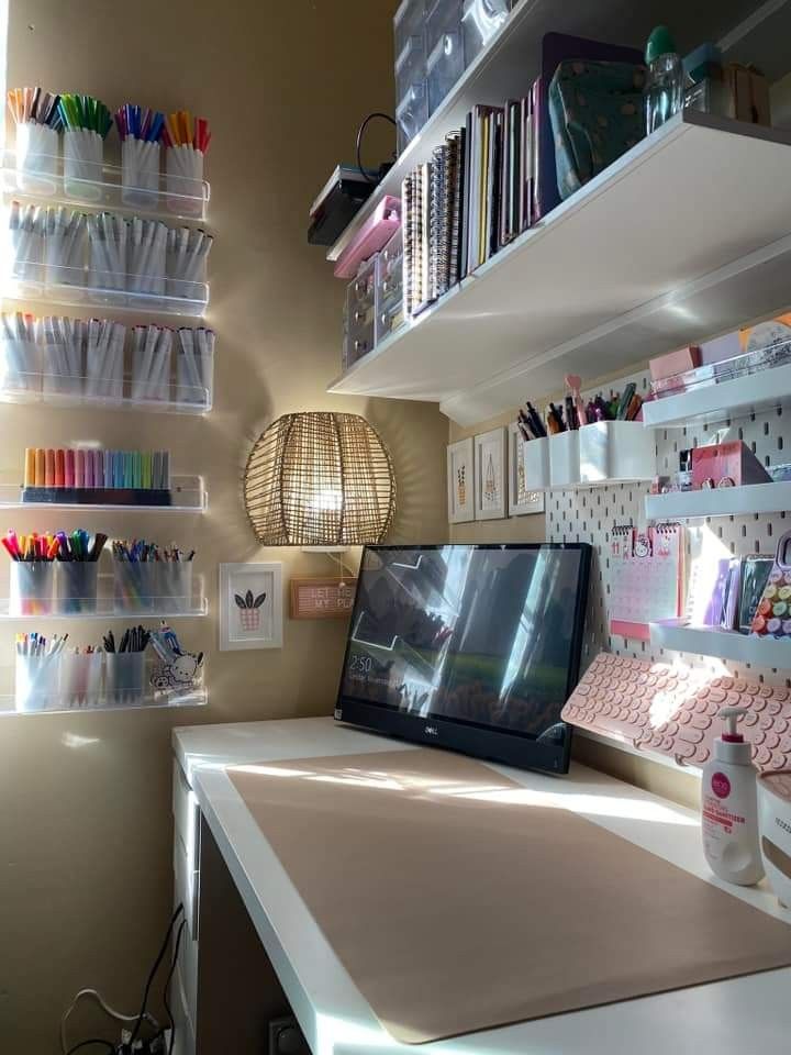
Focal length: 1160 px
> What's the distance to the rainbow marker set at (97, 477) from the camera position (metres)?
about 2.28 meters
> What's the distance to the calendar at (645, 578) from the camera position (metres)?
about 1.83 meters
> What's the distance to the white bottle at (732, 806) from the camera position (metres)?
about 1.49 meters
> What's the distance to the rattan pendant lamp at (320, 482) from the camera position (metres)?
about 2.35 meters
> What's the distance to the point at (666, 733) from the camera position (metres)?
about 1.70 meters
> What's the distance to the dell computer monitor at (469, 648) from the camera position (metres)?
about 2.13 meters
